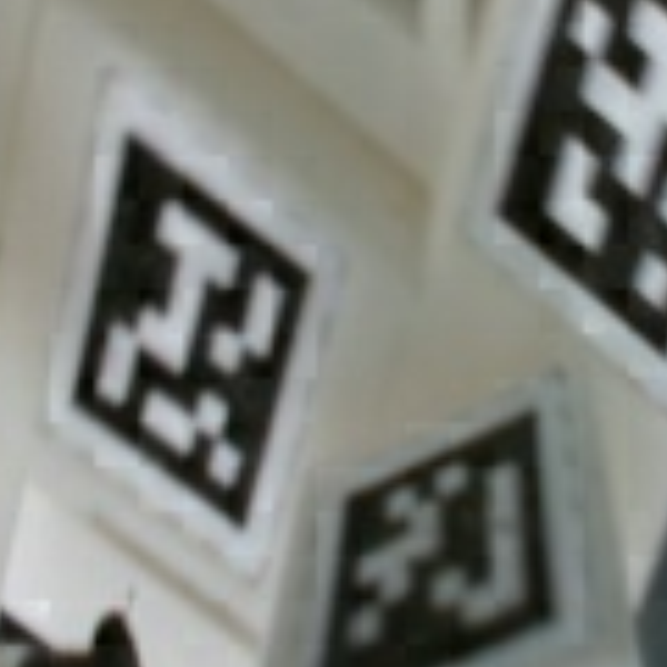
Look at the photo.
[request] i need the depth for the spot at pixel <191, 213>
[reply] about 9.3 cm
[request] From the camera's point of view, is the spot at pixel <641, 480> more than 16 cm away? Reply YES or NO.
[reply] NO
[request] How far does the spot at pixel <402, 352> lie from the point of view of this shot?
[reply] about 9.3 cm
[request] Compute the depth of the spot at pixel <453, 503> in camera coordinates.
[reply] about 8.1 cm
